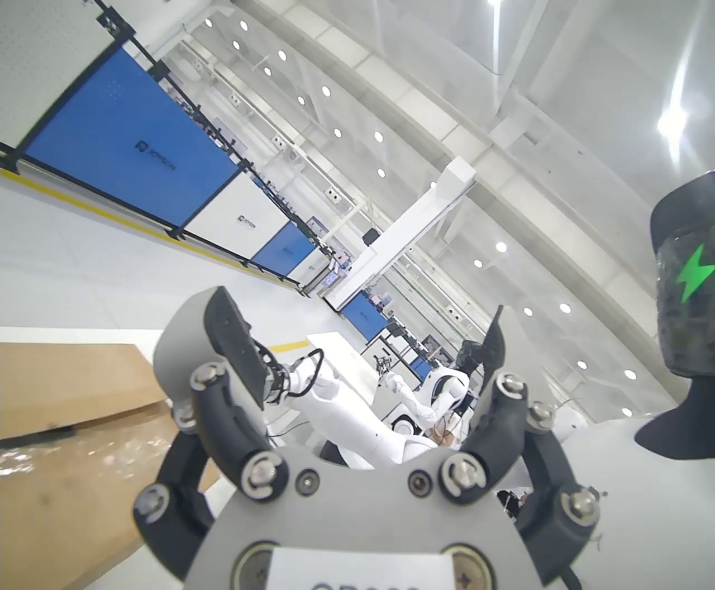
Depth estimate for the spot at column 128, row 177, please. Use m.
I'd estimate 2.066 m.
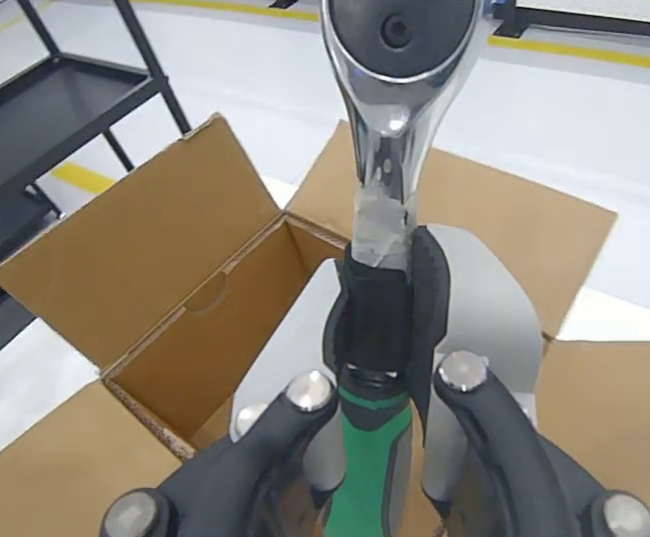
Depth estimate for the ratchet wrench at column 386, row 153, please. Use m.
I'd estimate 0.098 m.
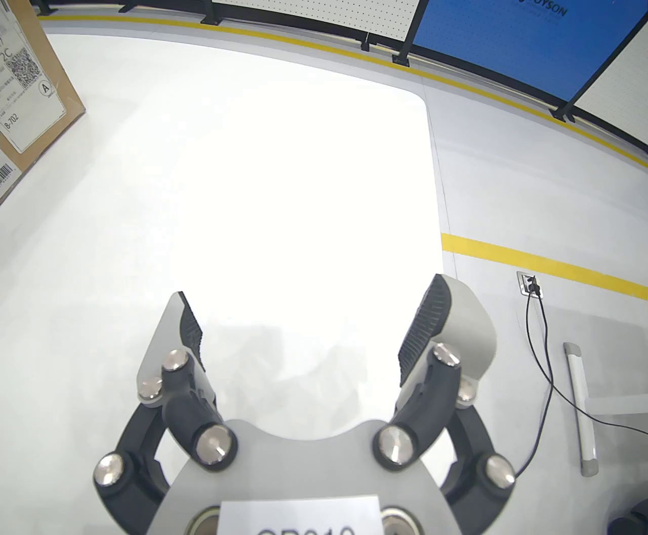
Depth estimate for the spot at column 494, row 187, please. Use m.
I'd estimate 1.397 m.
